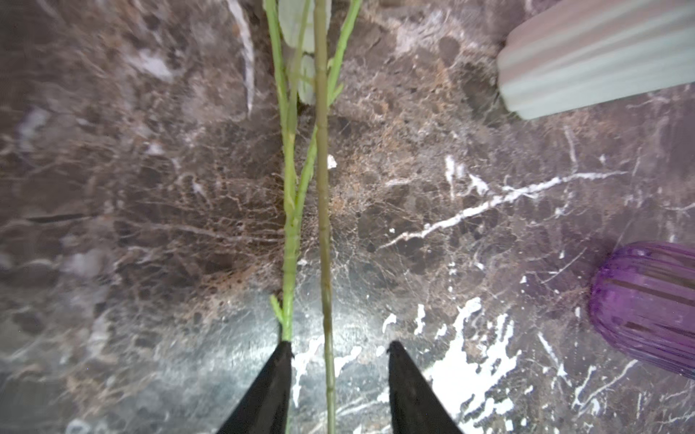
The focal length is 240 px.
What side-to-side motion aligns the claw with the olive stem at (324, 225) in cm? Left 0.8 cm
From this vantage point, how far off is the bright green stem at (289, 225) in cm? 12.2 cm
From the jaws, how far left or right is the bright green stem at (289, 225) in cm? Left 2.5 cm
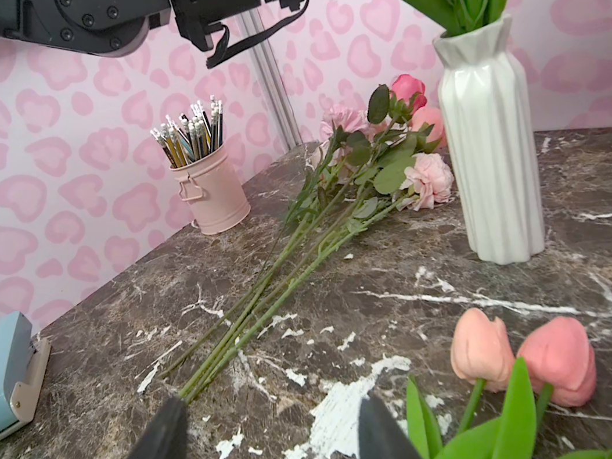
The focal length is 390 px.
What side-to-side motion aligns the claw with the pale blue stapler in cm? Left 27.4 cm
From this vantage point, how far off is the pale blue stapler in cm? 40.5 cm
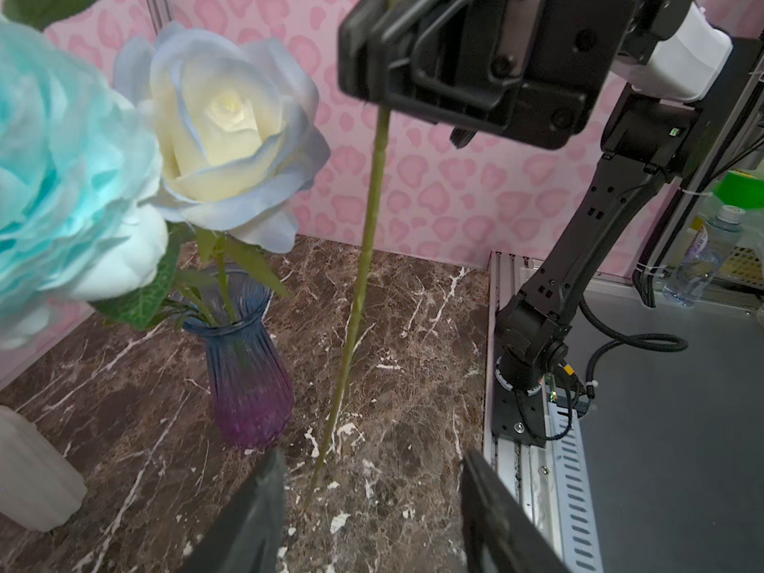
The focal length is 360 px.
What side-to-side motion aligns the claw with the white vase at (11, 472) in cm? Left 34.8 cm
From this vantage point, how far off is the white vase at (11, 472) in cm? 34.4 cm
